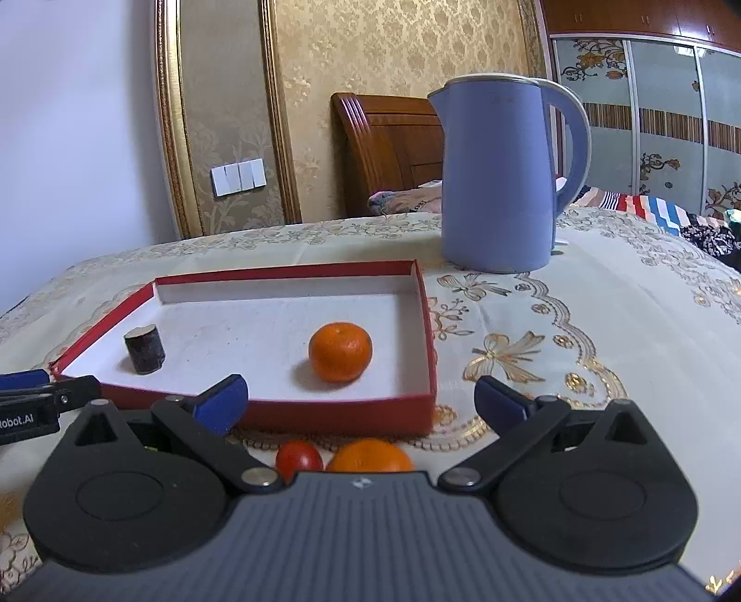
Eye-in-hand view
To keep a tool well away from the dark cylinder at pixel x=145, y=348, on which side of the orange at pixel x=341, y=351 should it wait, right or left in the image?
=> right
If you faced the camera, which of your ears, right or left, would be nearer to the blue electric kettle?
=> left
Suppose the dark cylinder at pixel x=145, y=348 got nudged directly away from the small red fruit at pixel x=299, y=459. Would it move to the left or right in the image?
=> left
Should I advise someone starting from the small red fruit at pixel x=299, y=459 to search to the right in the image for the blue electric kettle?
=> yes
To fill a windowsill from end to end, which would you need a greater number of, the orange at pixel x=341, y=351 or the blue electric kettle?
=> the orange
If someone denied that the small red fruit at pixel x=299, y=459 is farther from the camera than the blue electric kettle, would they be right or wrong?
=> right
